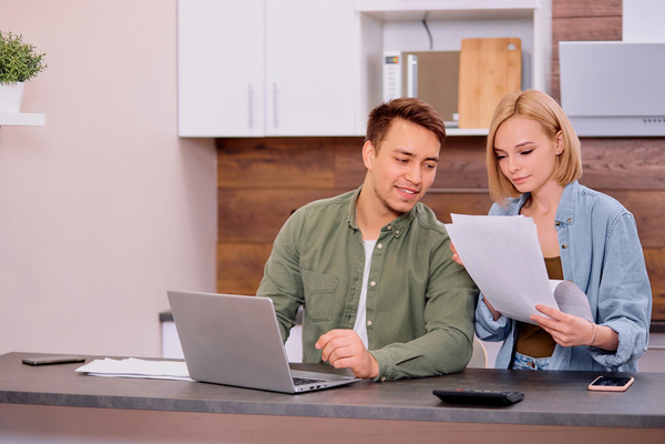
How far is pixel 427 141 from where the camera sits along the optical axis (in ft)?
6.70

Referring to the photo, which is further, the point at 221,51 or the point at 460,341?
the point at 221,51

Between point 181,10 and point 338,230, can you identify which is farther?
point 181,10

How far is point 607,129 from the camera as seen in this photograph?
325 centimetres

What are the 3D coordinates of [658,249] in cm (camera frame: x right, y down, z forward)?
(131, 11, 341)

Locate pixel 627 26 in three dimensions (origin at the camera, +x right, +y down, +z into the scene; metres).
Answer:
(1.14, -0.75, 3.27)

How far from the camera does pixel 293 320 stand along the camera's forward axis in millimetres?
2184

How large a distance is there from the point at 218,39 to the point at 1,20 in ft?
3.76

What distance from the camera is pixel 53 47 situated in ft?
8.72

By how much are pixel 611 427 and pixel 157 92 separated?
232cm

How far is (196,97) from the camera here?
11.5 feet

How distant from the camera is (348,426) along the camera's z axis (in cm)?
164

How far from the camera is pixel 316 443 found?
1662 millimetres

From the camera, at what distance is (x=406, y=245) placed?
211cm

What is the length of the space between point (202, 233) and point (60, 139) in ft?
3.73

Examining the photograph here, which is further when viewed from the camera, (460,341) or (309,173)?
(309,173)

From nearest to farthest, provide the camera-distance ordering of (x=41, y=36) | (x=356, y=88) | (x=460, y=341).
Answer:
1. (x=460, y=341)
2. (x=41, y=36)
3. (x=356, y=88)

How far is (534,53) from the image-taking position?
3.27 meters

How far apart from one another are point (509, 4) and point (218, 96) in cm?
121

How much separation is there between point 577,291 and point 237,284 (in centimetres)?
234

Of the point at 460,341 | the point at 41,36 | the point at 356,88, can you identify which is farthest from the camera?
the point at 356,88

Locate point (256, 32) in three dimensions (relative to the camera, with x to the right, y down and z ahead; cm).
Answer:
(-31, -76, 343)

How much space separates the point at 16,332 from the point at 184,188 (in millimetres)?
1188
